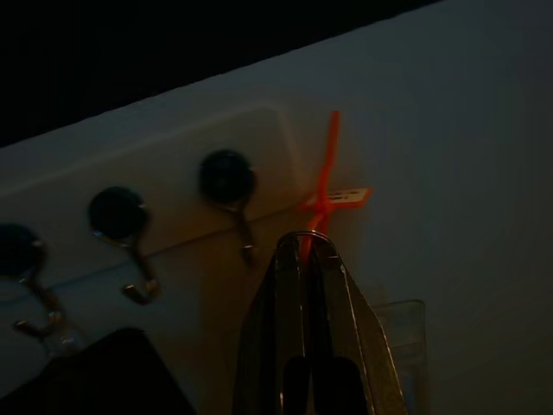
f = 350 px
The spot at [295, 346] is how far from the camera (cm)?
6.6 centimetres.
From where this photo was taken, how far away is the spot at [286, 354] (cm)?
6.5 centimetres.
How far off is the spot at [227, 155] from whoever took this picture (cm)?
13.4 centimetres.
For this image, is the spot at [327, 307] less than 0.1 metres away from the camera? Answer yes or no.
Yes.
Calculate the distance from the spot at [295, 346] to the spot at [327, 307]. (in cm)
1.2 centimetres.
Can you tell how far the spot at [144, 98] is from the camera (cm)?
13.3 centimetres.
